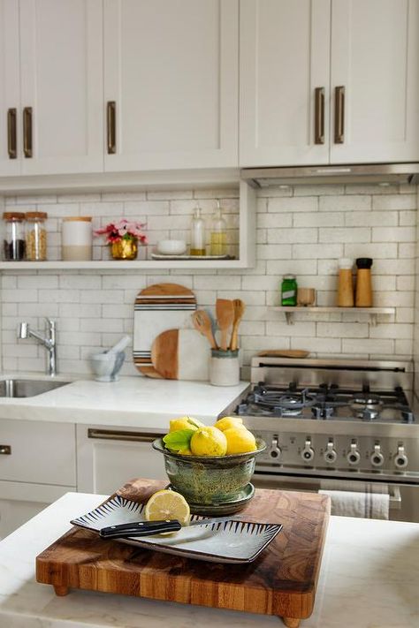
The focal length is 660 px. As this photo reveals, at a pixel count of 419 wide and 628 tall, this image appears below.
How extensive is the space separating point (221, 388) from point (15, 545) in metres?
1.73

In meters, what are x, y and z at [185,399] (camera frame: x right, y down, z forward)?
(-0.10, 0.35, 2.69)

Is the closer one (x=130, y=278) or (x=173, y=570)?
(x=173, y=570)

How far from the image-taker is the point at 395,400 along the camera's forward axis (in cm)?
278

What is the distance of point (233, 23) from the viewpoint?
8.77 feet

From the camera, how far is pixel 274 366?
10.1 feet

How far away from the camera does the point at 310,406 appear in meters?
2.60

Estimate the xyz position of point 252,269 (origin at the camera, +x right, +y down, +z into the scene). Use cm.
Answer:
(20, -21, 314)

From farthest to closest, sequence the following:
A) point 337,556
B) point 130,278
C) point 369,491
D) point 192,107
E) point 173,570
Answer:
1. point 130,278
2. point 192,107
3. point 369,491
4. point 337,556
5. point 173,570

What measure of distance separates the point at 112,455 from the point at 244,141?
136cm

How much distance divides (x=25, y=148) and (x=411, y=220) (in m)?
1.76

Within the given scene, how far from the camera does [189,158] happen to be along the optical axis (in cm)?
277

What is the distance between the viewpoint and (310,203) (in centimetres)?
305

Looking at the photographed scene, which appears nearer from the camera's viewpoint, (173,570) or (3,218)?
(173,570)

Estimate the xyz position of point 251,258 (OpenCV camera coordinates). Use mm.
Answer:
(190, -252, 2992)

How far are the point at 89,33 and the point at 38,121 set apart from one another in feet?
1.45

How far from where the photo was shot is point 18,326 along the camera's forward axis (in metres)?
3.39

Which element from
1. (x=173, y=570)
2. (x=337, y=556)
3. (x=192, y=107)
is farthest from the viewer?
(x=192, y=107)

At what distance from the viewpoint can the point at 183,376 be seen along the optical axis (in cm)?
318

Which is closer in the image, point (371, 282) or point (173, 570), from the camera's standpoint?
point (173, 570)

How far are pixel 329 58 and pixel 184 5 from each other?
0.65 metres

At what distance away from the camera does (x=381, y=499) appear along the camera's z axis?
2.29 meters

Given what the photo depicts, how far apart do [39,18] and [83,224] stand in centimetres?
93
